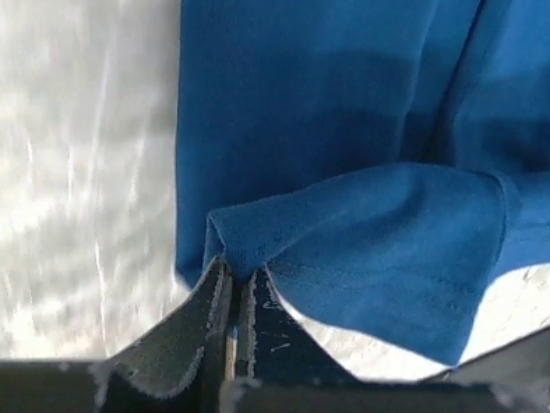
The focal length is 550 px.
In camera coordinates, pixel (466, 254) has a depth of 0.189m.
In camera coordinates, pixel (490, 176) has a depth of 0.185m.
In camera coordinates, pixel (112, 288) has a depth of 0.211m.
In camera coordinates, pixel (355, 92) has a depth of 0.196m.
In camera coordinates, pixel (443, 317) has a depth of 0.203m.
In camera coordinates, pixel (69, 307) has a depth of 0.209m.
